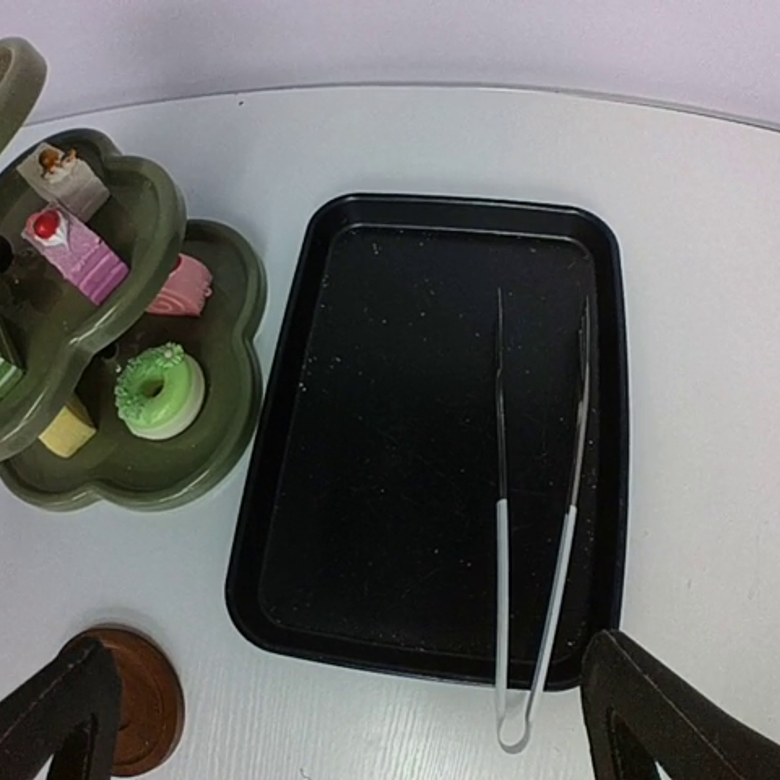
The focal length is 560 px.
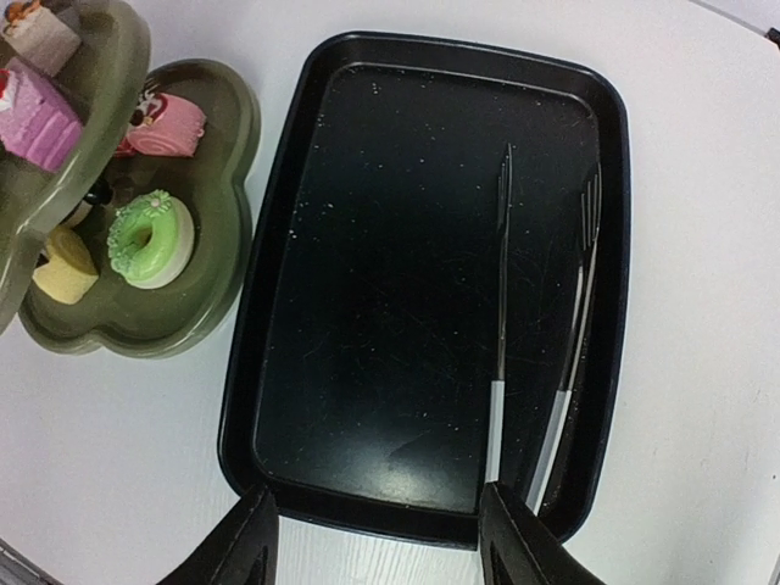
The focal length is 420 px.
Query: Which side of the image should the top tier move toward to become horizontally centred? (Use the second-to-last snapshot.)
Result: Right.
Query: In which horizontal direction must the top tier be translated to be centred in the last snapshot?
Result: Right.
